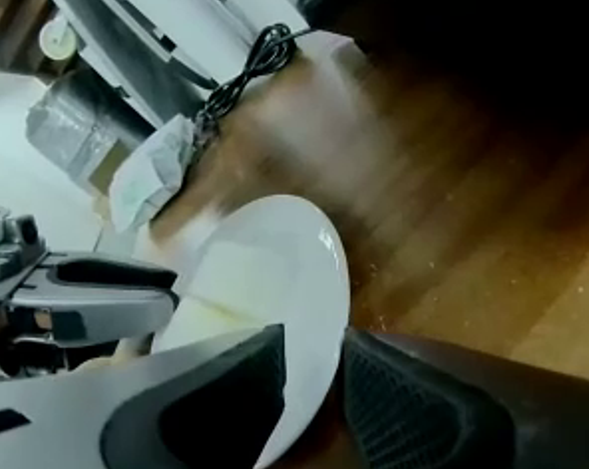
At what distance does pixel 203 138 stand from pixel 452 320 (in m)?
0.380

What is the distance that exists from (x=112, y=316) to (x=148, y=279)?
0.056 meters

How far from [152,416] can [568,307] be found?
11.4cm

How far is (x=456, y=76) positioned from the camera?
0.148m

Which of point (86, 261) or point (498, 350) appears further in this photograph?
point (86, 261)

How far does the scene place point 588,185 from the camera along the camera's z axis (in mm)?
78

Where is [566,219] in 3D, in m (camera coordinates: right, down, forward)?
(0.092, -0.002, 0.081)

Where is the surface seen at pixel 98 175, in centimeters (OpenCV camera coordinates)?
(-132.7, -35.8, 181.2)

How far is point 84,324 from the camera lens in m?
0.165

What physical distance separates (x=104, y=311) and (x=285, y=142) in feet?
0.606

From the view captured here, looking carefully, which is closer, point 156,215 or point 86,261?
point 86,261

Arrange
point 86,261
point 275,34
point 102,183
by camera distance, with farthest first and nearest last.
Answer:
point 102,183 > point 275,34 > point 86,261

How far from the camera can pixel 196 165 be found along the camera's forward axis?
15.03 inches

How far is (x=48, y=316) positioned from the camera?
0.151 m

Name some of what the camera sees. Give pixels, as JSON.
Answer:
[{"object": "plate", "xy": [261, 305]}]

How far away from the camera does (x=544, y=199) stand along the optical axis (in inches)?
3.51

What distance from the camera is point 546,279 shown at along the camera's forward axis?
8.0 cm

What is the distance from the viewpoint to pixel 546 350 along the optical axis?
0.234 ft
